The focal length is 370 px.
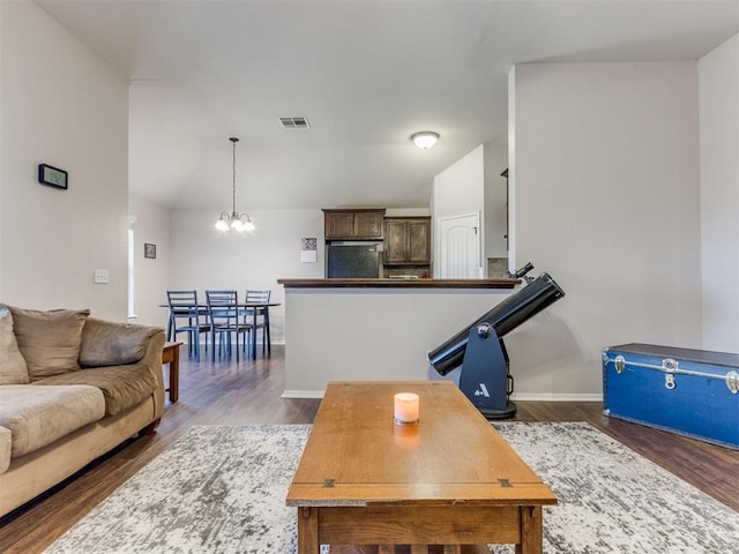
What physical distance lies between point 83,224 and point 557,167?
12.9 feet

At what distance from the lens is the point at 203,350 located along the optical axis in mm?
5785

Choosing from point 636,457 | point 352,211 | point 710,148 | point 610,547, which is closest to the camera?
point 610,547

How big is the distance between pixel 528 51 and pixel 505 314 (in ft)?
7.14

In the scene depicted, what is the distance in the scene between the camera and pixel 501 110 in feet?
13.1

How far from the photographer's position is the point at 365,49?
293 cm

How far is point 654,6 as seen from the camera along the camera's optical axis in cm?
254

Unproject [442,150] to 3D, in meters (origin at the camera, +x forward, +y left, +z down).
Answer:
(5.15, -1.03, -1.78)

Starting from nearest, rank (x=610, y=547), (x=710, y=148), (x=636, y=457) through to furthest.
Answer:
(x=610, y=547)
(x=636, y=457)
(x=710, y=148)

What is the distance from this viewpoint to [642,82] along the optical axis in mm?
3189

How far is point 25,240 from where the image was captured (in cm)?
239

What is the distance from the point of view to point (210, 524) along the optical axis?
148 centimetres

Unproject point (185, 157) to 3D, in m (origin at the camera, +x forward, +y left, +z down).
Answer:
(5.09, 2.57, -1.67)

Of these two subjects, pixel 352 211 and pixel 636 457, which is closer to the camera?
pixel 636 457

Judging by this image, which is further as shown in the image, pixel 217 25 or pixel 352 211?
pixel 352 211

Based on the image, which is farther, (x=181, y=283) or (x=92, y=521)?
(x=181, y=283)

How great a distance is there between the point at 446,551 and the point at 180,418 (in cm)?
232

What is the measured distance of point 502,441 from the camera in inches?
49.5

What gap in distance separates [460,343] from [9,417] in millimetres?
2557

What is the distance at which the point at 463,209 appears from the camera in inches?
207

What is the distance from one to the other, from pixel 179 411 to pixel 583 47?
438 centimetres

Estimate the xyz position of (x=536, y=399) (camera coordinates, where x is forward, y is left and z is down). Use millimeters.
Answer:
(3188, -1456, 1073)

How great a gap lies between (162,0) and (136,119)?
1.97 metres
